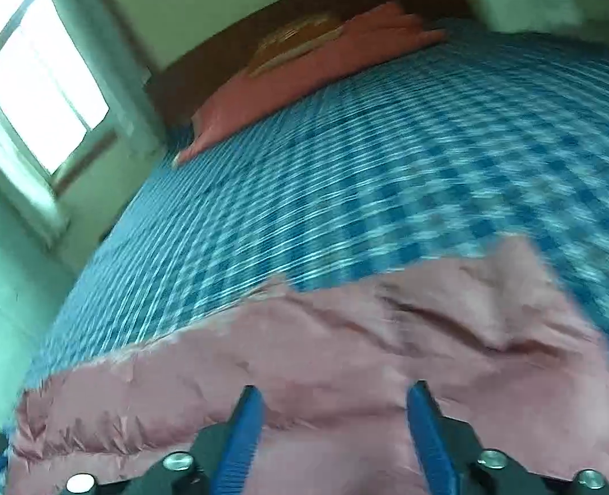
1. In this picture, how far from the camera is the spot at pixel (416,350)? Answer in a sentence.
The z-distance from the camera to the spot at pixel (416,350) is 17.5 centimeters.
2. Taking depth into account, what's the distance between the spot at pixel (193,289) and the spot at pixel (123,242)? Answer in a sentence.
The Euclidean distance from the spot at pixel (193,289) to the spot at pixel (123,242) measures 53.7 centimeters.
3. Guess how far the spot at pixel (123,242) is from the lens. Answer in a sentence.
From where the picture was taken, the spot at pixel (123,242) is about 86.7 centimeters away.
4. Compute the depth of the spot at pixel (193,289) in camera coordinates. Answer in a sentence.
From the viewpoint of this photo, the spot at pixel (193,289) is 45.8 centimeters away.
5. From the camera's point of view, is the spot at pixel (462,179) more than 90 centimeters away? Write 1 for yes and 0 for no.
0
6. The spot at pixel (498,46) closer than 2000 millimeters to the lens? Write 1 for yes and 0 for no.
1
